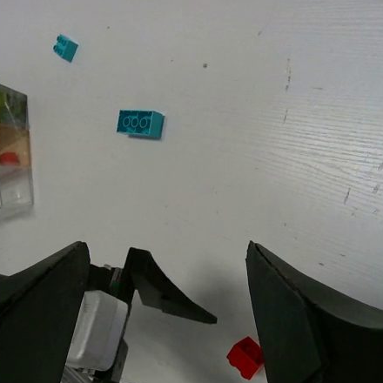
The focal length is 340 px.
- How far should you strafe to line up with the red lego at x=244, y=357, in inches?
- Right 2.7 inches
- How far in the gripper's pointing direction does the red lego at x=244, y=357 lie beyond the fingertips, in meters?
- 0.021 meters
